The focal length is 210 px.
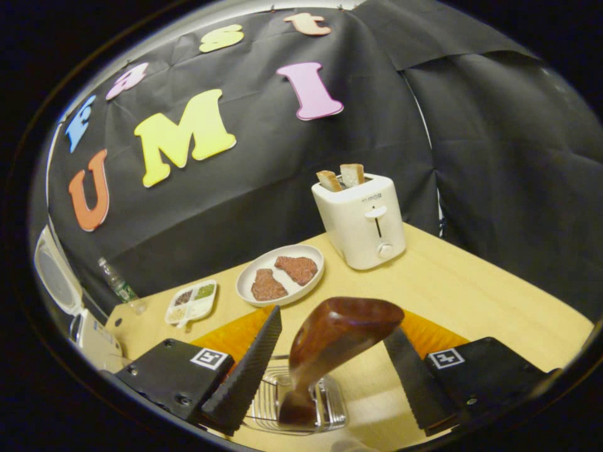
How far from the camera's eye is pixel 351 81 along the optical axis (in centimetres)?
57.2

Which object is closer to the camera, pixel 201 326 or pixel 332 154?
pixel 201 326

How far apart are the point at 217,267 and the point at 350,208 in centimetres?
54.2

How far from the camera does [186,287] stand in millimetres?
500

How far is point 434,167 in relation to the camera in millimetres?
713

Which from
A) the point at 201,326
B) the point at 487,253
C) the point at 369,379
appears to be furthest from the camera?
the point at 487,253

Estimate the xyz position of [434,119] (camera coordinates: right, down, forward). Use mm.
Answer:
(518, -502, 580)

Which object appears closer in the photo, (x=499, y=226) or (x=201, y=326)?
(x=201, y=326)

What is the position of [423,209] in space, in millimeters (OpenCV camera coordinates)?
(524, -82, 765)

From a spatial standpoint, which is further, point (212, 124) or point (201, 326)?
point (212, 124)

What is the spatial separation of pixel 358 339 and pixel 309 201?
1.989ft

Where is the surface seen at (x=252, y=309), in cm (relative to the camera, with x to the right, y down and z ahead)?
(-9.8, 18.0, 35.3)

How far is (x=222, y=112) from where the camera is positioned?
0.54m

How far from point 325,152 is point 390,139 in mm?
274

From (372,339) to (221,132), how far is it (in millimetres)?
693

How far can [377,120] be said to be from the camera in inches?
24.71

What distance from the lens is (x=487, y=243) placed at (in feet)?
1.85

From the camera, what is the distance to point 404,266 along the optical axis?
315mm

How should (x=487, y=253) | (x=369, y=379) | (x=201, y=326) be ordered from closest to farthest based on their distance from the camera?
(x=369, y=379) → (x=201, y=326) → (x=487, y=253)

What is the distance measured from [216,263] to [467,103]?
3.604 feet

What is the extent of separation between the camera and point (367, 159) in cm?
66.2

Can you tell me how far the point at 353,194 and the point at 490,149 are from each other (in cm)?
62.3

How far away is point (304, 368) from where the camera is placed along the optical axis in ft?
0.30
